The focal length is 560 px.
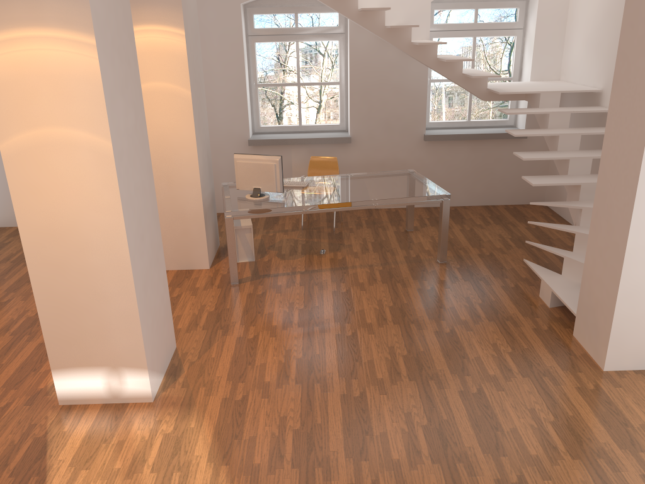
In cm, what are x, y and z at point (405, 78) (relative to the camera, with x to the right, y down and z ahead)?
(105, -206, 705)

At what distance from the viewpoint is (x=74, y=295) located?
3471mm

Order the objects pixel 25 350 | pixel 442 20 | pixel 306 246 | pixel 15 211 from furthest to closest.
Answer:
pixel 442 20 → pixel 306 246 → pixel 25 350 → pixel 15 211

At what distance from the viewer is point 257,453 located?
3285mm

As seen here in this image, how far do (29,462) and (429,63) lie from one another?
5396 millimetres

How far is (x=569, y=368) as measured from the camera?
4019 mm

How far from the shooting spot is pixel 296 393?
3.82 meters

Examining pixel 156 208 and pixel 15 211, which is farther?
pixel 156 208

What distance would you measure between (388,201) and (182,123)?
211 cm

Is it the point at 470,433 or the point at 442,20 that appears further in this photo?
the point at 442,20

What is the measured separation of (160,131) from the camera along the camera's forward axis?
5.33 m

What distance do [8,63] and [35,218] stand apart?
0.87 m

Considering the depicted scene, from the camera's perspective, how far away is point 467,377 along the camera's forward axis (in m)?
3.94

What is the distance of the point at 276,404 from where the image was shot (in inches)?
146

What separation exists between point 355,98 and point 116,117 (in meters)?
4.37

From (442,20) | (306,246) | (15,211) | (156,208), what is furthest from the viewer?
(442,20)

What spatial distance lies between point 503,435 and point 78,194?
9.52 feet

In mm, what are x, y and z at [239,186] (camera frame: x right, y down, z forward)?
(-843, -561, 5684)

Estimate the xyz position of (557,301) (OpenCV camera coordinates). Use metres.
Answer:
(2.05, 0.52, 4.88)

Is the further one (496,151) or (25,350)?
(496,151)

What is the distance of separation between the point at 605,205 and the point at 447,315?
1.55 meters

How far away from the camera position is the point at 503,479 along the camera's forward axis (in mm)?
3052

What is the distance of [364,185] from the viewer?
19.5ft
